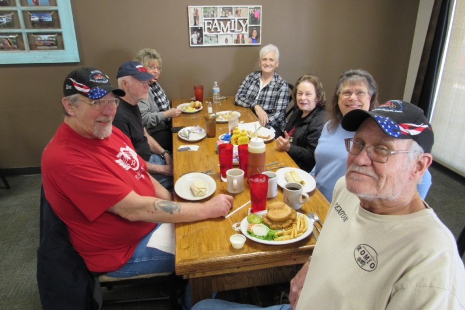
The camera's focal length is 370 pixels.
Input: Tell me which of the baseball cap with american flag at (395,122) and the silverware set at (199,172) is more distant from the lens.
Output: The silverware set is more distant.
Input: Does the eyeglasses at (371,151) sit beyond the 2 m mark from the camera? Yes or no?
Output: No.
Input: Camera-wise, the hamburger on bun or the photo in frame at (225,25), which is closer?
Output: It's the hamburger on bun.
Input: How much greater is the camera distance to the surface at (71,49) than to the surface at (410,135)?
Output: I'd say 2.08 m.
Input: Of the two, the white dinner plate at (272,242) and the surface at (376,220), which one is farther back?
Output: Probably the white dinner plate at (272,242).
